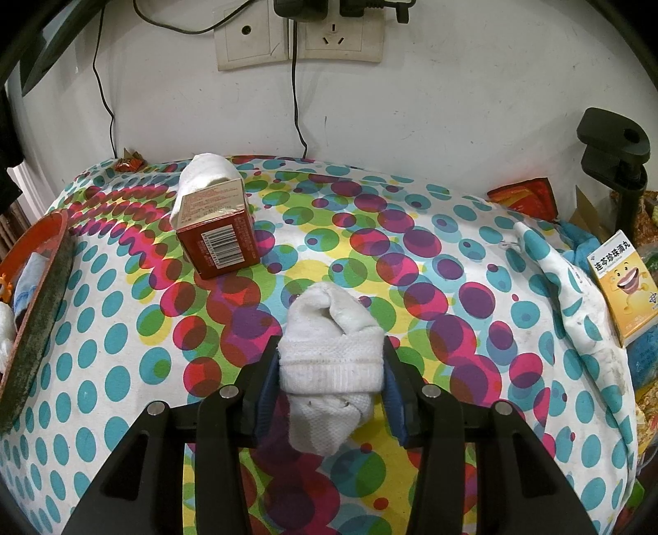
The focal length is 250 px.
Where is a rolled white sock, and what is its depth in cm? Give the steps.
Location: (330, 350)
Edges: (279, 369), (384, 370)
Span in the image = sqrt((384 - 279)**2 + (370 - 369)**2) = 105 px
Physical span ~ 3.9 cm
Depth = focal length * physical span / span in the image = 250 * 3.9 / 105 = 9.3 cm
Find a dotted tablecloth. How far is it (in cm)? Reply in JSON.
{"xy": [411, 268], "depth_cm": 16.0}
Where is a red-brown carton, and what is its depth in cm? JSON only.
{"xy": [218, 231], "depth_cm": 13.2}
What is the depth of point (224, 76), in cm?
18.9
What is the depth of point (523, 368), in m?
0.109
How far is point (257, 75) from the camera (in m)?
0.187
